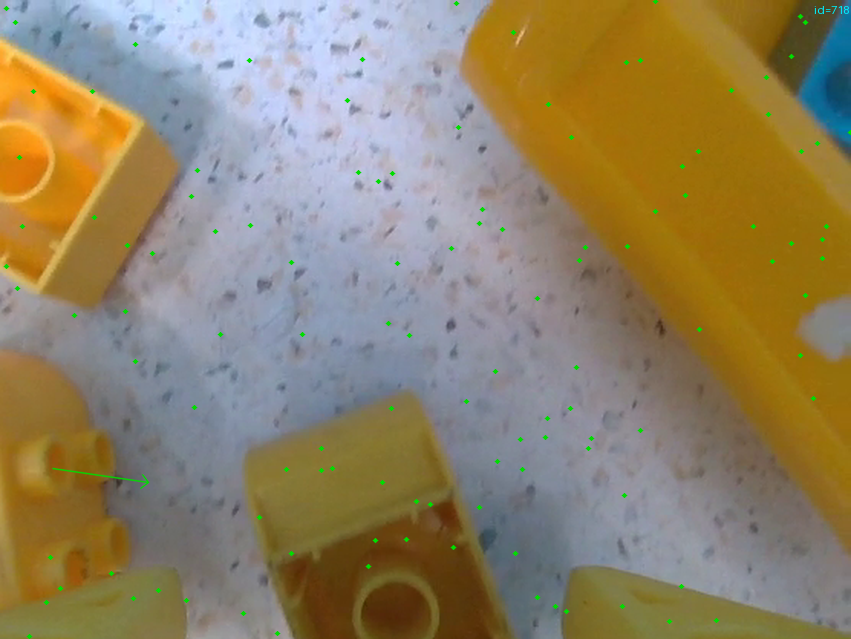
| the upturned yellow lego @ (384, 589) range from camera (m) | 0.099 |
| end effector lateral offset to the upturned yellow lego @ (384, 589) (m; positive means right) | 0.002 |
